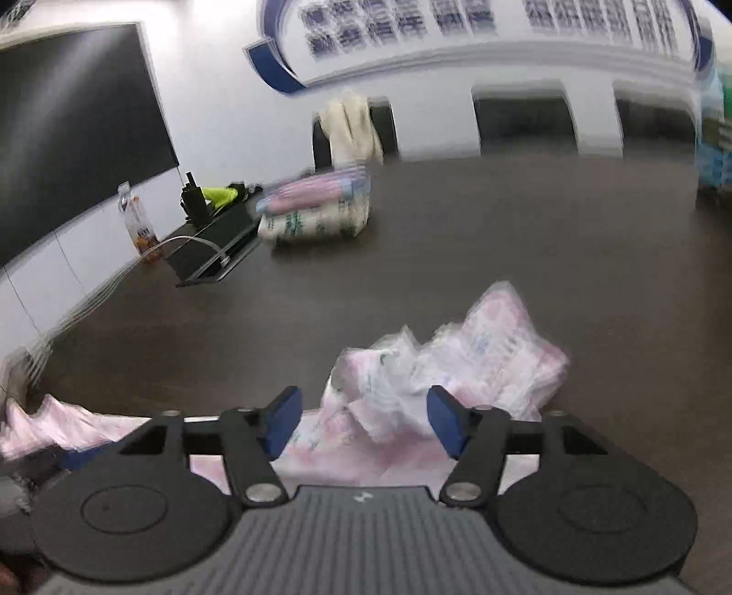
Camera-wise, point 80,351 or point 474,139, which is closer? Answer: point 80,351
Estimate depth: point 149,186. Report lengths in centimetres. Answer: 202
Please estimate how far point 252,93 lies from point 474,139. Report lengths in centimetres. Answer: 184
